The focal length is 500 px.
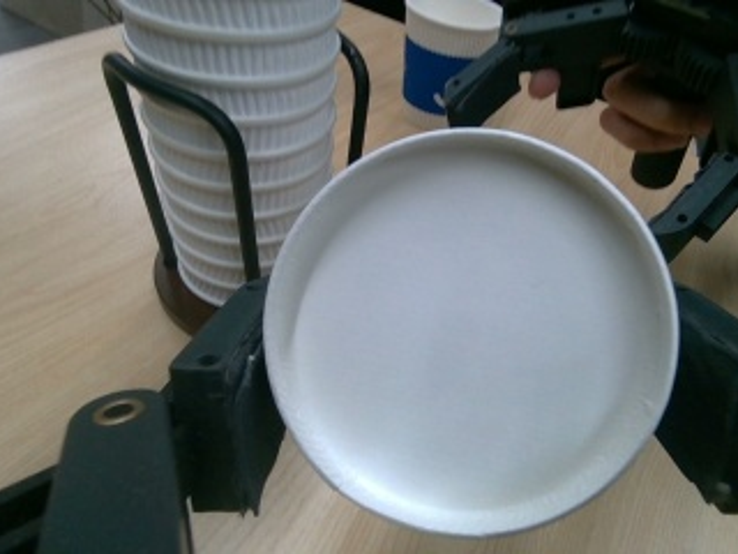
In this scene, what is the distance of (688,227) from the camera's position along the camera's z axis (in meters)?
0.144

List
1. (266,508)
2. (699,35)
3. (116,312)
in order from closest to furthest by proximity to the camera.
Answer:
(699,35), (266,508), (116,312)

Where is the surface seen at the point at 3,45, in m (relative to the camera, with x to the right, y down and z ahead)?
(-1.121, -0.714, 1.622)

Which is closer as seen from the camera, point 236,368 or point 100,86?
point 236,368

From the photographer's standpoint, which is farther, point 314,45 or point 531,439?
point 314,45

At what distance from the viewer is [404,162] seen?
73 mm

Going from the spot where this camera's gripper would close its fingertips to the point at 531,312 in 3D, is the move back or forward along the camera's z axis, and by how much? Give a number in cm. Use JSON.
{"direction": "back", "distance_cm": 4.0}

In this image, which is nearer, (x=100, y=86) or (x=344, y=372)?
(x=344, y=372)

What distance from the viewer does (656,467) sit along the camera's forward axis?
0.752 ft

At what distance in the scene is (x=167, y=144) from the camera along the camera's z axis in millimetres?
196

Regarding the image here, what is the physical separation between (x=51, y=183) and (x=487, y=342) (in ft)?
1.102

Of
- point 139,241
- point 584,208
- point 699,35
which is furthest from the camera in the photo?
point 139,241

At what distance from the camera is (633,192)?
1.284 ft

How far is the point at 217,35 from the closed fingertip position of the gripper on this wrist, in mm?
118

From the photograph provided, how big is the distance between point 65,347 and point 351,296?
22.1 cm

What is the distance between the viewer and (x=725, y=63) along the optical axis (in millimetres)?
164

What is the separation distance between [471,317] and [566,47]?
163 mm

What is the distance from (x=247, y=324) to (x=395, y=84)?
1.447 feet

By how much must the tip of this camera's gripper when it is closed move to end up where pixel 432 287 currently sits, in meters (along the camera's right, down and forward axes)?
(-0.009, -0.006, -0.037)

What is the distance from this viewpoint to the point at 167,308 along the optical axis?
26.0cm

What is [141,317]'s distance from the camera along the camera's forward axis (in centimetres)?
26.3

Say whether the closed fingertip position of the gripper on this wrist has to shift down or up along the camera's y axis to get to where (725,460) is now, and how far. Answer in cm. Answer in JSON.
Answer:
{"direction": "down", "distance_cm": 1.8}

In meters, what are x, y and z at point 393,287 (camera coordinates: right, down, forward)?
(0.004, 0.002, 0.077)

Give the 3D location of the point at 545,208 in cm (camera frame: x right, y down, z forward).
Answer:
(2.6, -1.0, 7.2)

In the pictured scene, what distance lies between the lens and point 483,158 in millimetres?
72

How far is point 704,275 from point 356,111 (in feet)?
0.894

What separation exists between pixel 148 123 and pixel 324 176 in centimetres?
7.2
